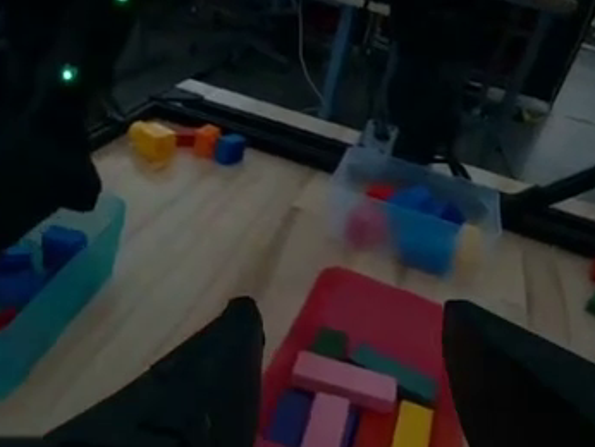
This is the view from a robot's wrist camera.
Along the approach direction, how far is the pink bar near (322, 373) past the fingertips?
24.5 cm forward.
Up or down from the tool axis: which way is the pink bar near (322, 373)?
Down.
